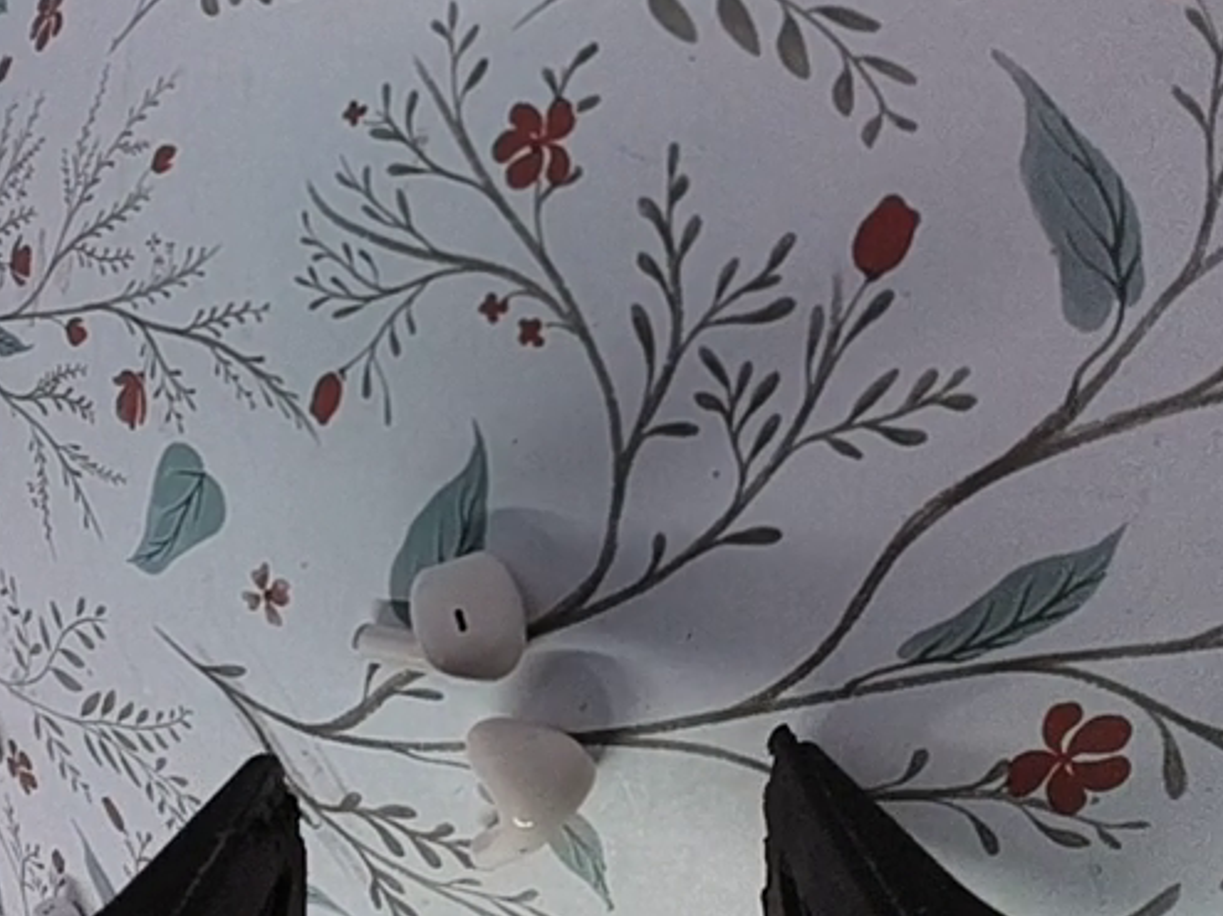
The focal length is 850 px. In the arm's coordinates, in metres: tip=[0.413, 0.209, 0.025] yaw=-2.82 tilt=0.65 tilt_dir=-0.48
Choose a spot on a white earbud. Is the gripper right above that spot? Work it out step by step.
White earbud: at (471, 625)
Where the gripper would land: (574, 753)
Gap right in the image ≈ -0.012 m
Gap up in the image ≈ 0.019 m
Image right, in the arm's axes = (cos(yaw), sin(yaw)) = (cos(-2.82), sin(-2.82)) = (-0.949, -0.316)
Image up, in the arm's axes = (-sin(yaw), cos(yaw)) = (0.316, -0.949)
Move = gap right × image right + gap up × image up = -0.012 × (-0.949, -0.316) + 0.019 × (0.316, -0.949) = (0.017, -0.014) m
New position = tip + move = (0.413, 0.209) + (0.017, -0.014) = (0.430, 0.195) m
Length of the move = √(0.017² + (-0.014)²) = 0.022 m
Lined up (within 0.02 m)? 0.022 ≥ 0.02, so no
